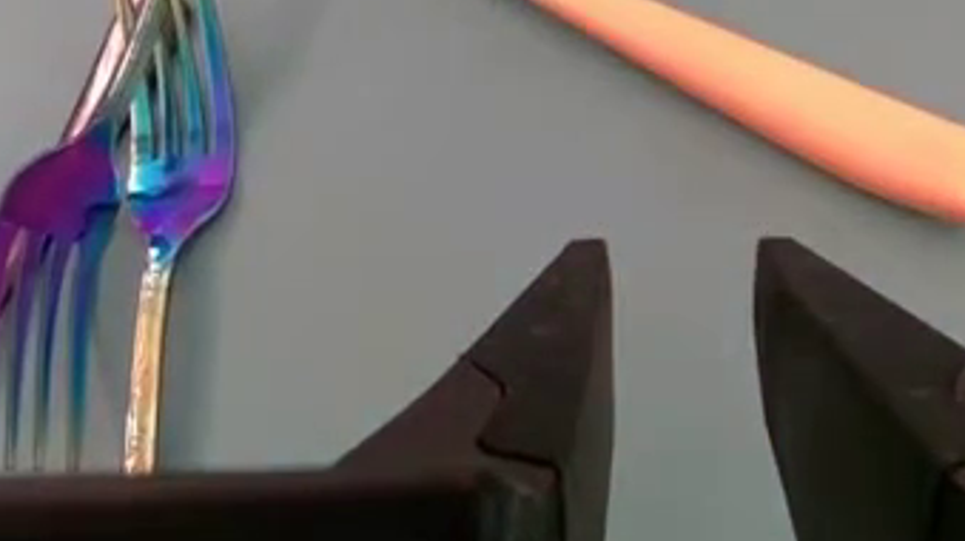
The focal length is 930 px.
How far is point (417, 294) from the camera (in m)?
0.20
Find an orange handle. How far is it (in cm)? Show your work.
Location: (923, 160)
Opposite edges: (750, 126), (779, 52)
Span in the image = √((779 - 750)² + (126 - 52)²) = 79 px
Real span ≈ 1.7 cm
Distance = focal length × real span / span in the image = 930 × 1.7 / 79 = 20.0 cm
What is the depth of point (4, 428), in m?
0.19
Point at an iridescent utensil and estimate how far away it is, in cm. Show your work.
Location: (183, 132)
Opposite edges: (131, 208), (216, 213)
Span in the image = √((216 - 131)² + (213 - 208)²) = 85 px
Real span ≈ 1.8 cm
Distance = focal length × real span / span in the image = 930 × 1.8 / 85 = 19.7 cm
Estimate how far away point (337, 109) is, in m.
0.22
